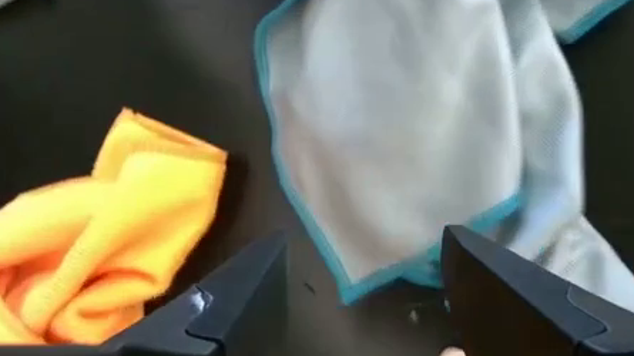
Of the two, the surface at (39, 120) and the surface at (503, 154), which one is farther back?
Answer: The surface at (39, 120).
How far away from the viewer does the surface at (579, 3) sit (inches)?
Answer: ~7.5 inches.
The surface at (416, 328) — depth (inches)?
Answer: ~8.2 inches.
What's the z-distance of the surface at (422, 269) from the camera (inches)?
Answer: ~7.9 inches.
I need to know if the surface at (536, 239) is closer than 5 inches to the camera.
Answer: No.
